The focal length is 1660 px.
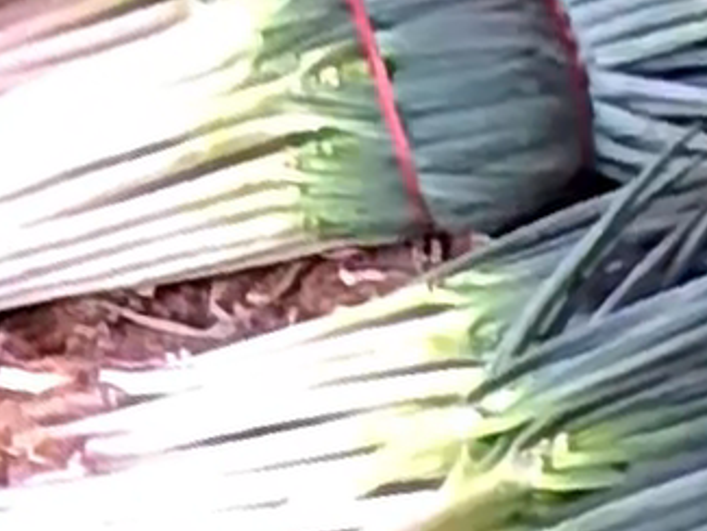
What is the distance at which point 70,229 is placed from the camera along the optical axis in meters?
1.59

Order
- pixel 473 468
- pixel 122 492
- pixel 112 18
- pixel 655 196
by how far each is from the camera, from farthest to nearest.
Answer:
pixel 112 18 → pixel 655 196 → pixel 122 492 → pixel 473 468

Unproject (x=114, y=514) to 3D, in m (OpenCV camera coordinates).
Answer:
(-0.190, 0.198, 1.330)

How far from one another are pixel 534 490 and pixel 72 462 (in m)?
0.42

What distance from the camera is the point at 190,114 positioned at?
1569mm

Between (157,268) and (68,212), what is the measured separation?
104mm

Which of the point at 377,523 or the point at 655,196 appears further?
the point at 655,196

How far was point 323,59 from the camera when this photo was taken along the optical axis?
1.51 m

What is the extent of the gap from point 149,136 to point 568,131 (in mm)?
398

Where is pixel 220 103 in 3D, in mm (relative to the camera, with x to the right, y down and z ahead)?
(-122, -149, 1552)

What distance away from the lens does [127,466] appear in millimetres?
1349

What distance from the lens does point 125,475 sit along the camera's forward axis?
135.0 centimetres

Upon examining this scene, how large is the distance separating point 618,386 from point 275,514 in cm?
29.9

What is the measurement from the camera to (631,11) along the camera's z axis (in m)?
1.53

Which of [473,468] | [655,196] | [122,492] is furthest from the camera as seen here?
[655,196]

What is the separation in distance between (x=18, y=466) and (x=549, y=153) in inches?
21.59

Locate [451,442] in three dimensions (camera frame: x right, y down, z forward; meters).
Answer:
(0.073, 0.133, 1.242)

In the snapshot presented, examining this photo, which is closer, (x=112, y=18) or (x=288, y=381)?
(x=288, y=381)

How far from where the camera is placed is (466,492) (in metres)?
1.16

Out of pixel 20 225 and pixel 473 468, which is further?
pixel 20 225

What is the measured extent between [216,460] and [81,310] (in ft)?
0.99

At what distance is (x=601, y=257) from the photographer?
4.796ft

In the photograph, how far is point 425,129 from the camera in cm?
153.0
